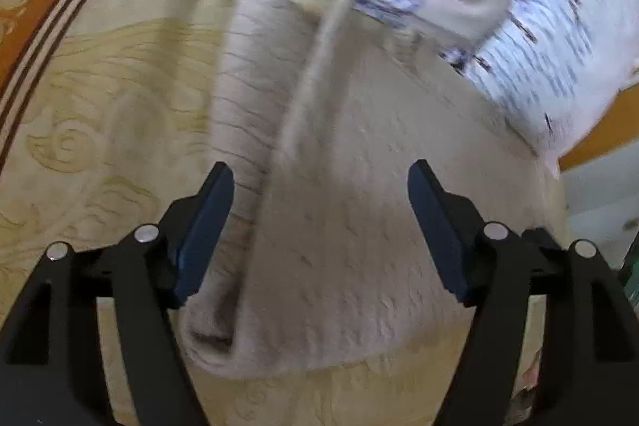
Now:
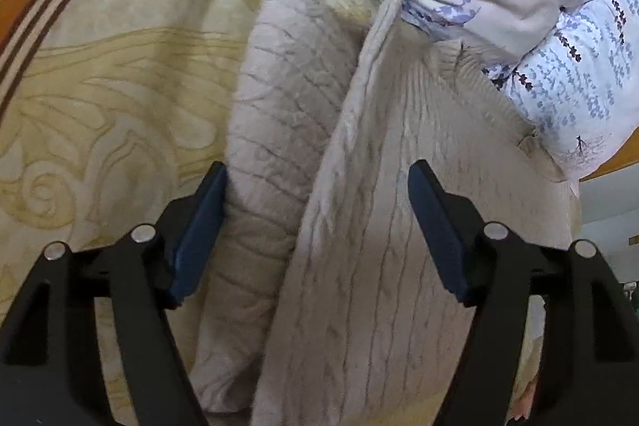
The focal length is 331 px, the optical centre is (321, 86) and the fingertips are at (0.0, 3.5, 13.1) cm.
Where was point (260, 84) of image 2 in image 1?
[238, 59]
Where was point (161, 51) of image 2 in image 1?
[160, 37]
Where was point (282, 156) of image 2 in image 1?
[257, 114]
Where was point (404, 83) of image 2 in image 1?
[362, 64]
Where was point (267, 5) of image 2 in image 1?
[242, 0]
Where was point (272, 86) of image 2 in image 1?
[247, 60]
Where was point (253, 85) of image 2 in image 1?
[232, 61]
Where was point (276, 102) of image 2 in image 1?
[250, 73]
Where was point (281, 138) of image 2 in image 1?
[255, 100]
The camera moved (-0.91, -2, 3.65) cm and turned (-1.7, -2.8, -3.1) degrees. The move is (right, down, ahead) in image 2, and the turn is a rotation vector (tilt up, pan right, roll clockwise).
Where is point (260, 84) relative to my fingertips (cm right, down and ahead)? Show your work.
In image 1: (238, 59)
Lens distortion: small
With the camera's turn undone = (238, 59) rotated by (1.7, 2.8, 3.1) degrees = (257, 45)
Parallax in y = 45 - 84 = -39 px
Pixels from centre = 45 - 86 = -41 px
Depth = (focal length * move down - pixels from centre * move ahead) / parallax = (331 * (-2) - (-41) * 3.65) / (-39) = (-662 - (-149.65)) / (-39) = -512.35 / (-39) = 13.1 cm
Right of the camera = (x - centre x) * depth / focal length = (260 - 321) * 13.1 / 331 = -2.4 cm
Down from the camera = (y - centre y) * depth / focal length = (84 - 86) * 13.1 / 331 = -0.1 cm
Offset = (right, down, depth) - fingertips = (-2.4, -0.1, 13.1) - (0.0, 3.5, 13.1) = (-2.4, -3.6, 0.0) cm
If I closed now, would that point be between the fingertips? no
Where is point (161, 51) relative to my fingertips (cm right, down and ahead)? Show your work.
In image 1: (160, 37)
Lens distortion: too large to triangulate
Estimated depth ~ 12.3 cm
Right of the camera ~ -6.5 cm
Down from the camera ~ -1.4 cm
Offset = (right, down, depth) - fingertips = (-6.5, -1.4, 12.3) - (0.0, 3.5, 13.1) = (-6.5, -4.9, -0.8) cm
If I closed now, would that point be between the fingertips? no
